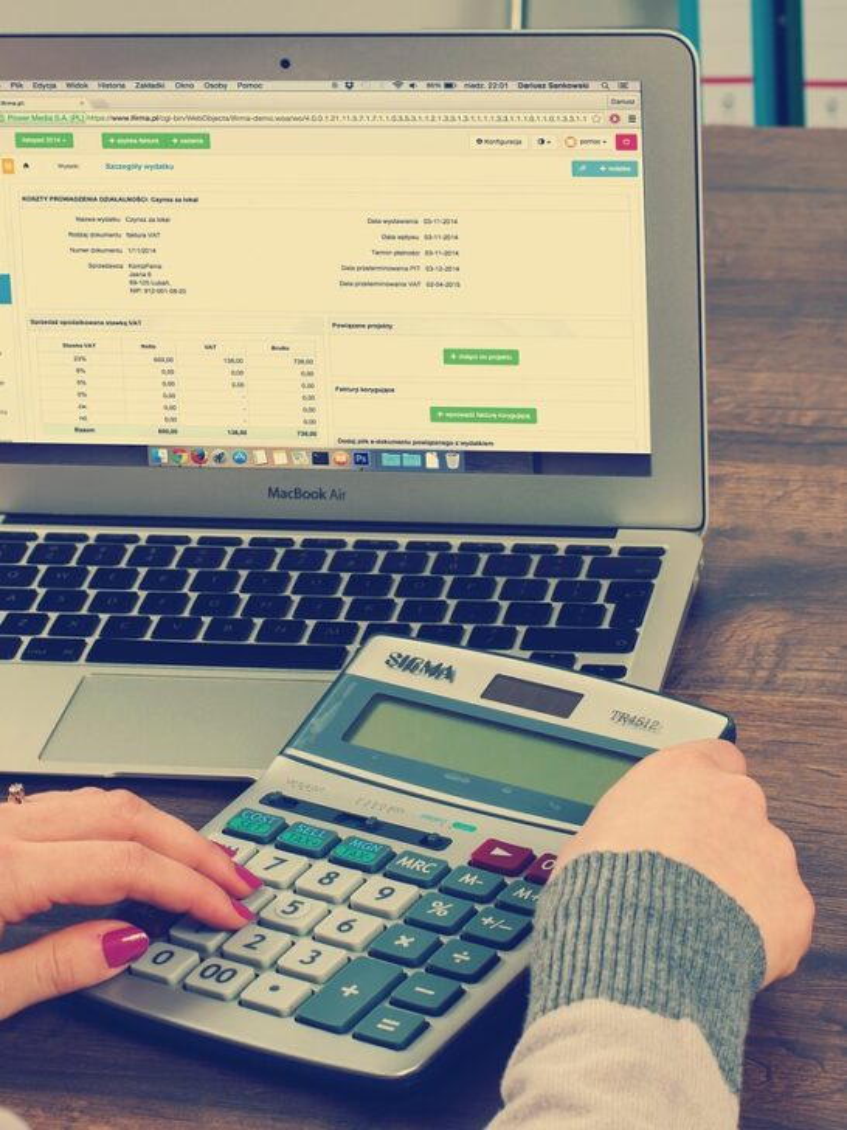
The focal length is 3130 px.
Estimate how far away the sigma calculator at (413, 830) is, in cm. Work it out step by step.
Endpoints: (95, 995), (730, 722)
Real size ≈ 22.1 cm
Size in the image = sqrt((730 - 95)^2 + (995 - 722)^2) = 691 px
Depth = focal length * real size / size in the image = 3130 * 22.1 / 691 = 100.1 cm
